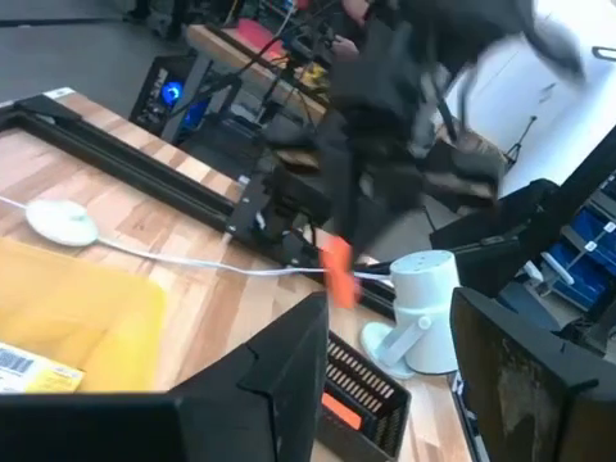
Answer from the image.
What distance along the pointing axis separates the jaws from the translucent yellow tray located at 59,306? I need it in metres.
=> around 0.235 metres
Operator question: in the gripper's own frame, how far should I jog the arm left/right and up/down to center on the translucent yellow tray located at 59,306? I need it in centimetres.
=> 28.4 centimetres left, then 13.4 centimetres down
